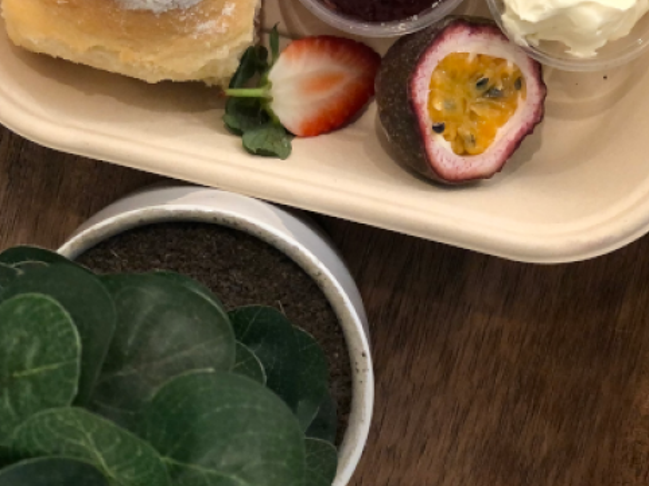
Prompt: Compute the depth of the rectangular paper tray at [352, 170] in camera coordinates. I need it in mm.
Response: That's 361 mm.

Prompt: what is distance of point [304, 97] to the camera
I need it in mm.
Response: It's roughly 374 mm from the lens.

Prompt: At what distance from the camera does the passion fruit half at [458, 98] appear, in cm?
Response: Looks like 36.3 cm.

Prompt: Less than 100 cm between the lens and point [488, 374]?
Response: yes

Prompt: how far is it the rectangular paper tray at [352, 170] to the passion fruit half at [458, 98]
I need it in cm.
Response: approx 3.8 cm

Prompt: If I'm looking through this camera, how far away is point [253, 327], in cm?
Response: It's 30.9 cm away.

